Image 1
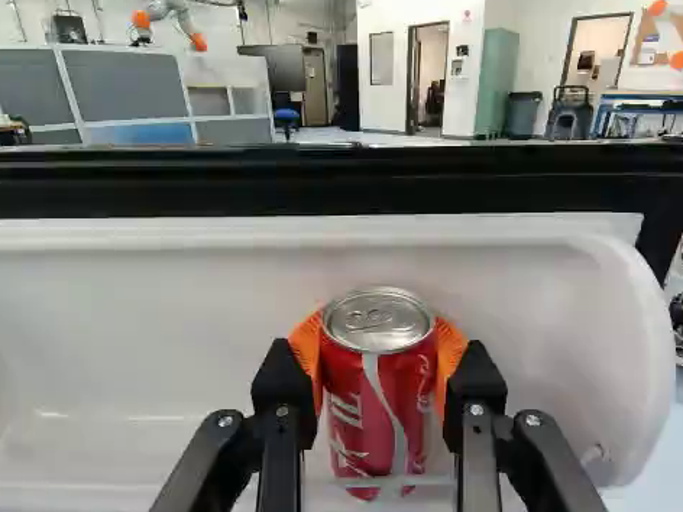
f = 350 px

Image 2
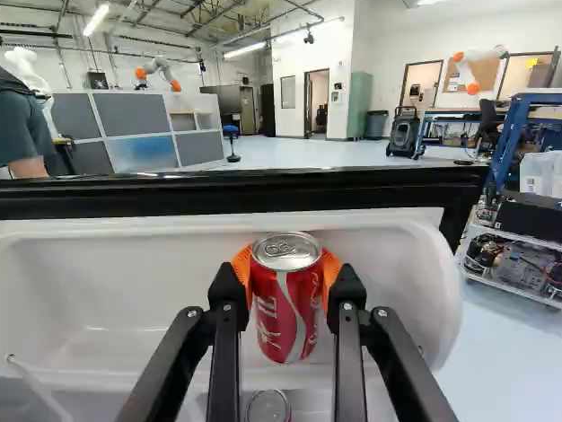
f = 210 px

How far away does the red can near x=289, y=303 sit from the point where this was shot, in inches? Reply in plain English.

Approximately 5.5 inches.

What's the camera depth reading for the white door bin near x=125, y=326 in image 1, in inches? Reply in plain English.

It's roughly 8.1 inches from the lens.

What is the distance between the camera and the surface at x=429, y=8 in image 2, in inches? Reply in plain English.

Close to 206.7 inches.

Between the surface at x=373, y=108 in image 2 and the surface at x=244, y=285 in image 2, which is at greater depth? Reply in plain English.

The surface at x=373, y=108 in image 2.

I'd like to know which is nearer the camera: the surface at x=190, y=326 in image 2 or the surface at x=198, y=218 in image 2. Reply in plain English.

The surface at x=190, y=326 in image 2 is closer.

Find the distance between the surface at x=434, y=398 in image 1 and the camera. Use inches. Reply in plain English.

That's 5.8 inches.

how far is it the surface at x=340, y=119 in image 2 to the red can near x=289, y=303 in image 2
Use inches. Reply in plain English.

~291.5 inches

